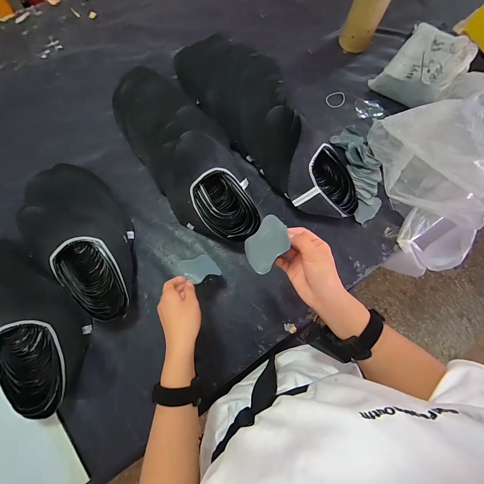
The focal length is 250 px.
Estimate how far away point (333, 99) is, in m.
0.700
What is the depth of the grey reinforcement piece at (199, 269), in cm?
47.9
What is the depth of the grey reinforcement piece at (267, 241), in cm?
35.8
